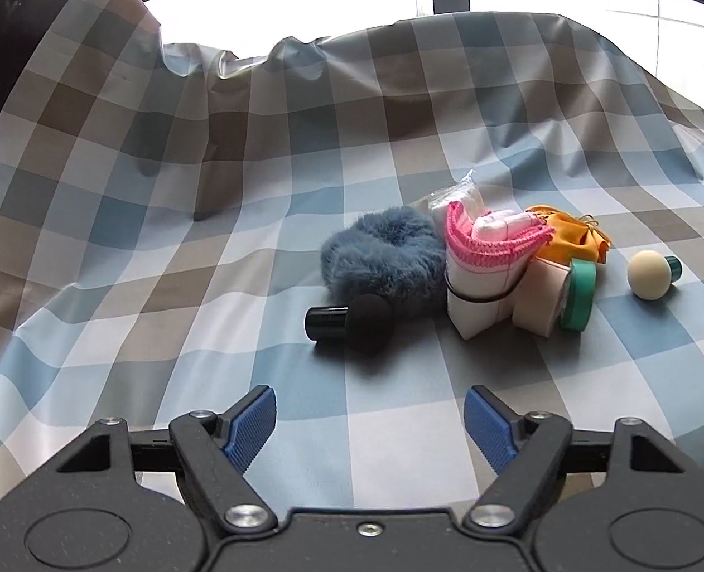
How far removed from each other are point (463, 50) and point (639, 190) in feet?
0.96

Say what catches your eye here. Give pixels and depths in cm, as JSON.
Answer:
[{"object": "black-handled sponge", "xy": [351, 324], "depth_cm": 25.0}, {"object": "checked cloth", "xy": [201, 279], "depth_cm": 36.7}, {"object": "orange pouch", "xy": [574, 240], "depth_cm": 27.5}, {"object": "green handle", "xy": [650, 275], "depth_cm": 25.1}, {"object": "blue furry scrunchie", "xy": [385, 262], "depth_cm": 26.6}]

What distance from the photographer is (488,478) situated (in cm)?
18.6

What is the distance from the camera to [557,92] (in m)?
0.48

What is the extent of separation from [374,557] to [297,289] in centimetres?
28.4

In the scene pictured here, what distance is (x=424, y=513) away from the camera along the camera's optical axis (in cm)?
6.0

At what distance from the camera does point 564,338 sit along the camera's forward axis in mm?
248

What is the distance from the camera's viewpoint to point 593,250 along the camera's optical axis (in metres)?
0.27

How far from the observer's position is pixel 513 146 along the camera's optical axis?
0.47 m

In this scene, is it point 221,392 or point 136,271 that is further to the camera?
point 136,271

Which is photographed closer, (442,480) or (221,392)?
(442,480)

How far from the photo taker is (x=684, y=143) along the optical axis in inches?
17.46

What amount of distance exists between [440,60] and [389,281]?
38.5cm

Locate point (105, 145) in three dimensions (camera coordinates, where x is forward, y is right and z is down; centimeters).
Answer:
(43.9, -31.4, -17.8)

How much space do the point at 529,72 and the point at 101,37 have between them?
586 millimetres

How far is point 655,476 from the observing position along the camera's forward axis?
0.185ft

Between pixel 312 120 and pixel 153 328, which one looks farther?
pixel 312 120

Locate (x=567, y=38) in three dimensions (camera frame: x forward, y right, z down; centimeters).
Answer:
(47.6, 31.4, -37.3)
